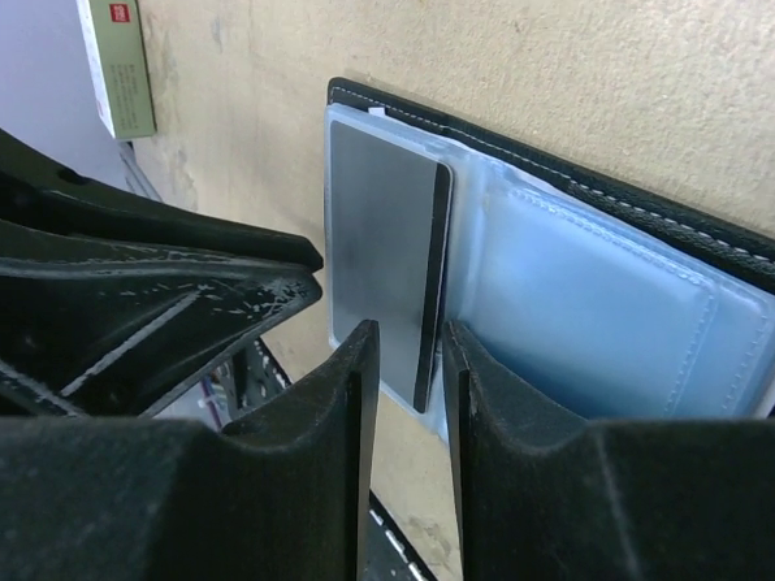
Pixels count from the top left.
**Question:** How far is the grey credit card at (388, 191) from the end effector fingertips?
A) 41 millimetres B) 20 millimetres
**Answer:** A

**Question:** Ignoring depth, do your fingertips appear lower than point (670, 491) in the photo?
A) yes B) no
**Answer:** B

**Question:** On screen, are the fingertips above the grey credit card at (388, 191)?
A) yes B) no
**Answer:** B

